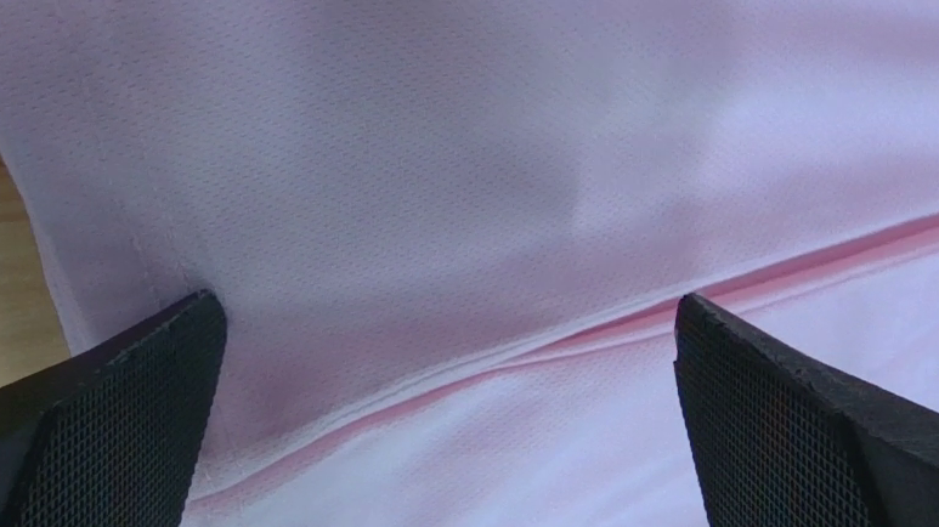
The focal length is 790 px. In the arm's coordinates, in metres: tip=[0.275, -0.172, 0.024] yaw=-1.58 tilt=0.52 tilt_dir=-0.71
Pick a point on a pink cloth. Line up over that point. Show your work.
Pink cloth: pixel (463, 92)
Going straight down, the gripper lands at: (423, 277)
Error right in the picture ≈ 0.008 m
Error up in the picture ≈ 0.038 m
Picture right, in the arm's axes = (cos(yaw), sin(yaw)) = (cos(-1.58), sin(-1.58)) = (-0.009, -1.000)
Picture up, in the arm's axes = (-sin(yaw), cos(yaw)) = (1.000, -0.009)
Move = error right × picture right + error up × picture up = 0.008 × (-0.009, -1.000) + 0.038 × (1.000, -0.009) = (0.038, -0.008) m
Goal = tip + move = (0.275, -0.172) + (0.038, -0.008) = (0.313, -0.180) m
Distance to move = √(0.038² + (-0.008)²) = 0.039 m
Lined up before moving (within 0.02 m)? 0.039 ≥ 0.02, so no
